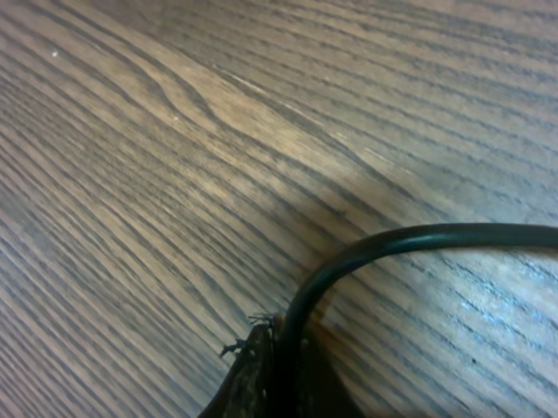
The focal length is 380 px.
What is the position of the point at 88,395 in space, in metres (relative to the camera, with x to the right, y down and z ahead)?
(-0.056, 0.055, 0.113)

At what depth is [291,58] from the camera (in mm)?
118

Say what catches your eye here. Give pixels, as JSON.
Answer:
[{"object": "cable", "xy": [449, 237]}]

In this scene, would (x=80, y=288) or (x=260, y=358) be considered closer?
(x=260, y=358)

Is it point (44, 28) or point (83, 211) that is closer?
point (83, 211)

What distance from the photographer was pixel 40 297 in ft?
0.41

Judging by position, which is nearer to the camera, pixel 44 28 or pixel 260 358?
pixel 260 358

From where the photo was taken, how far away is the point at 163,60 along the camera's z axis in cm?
13.0

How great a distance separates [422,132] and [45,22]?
147mm

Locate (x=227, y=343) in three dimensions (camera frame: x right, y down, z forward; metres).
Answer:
(-0.014, 0.037, 0.106)

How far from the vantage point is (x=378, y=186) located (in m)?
0.10

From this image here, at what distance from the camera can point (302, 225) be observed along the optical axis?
0.351 feet

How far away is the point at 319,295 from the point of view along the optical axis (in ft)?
0.33

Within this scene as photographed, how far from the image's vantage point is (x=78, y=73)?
5.46 inches

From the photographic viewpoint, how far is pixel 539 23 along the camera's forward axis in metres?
0.10

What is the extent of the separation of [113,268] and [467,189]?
107 mm

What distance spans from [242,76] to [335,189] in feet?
0.16

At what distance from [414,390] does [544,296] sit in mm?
39
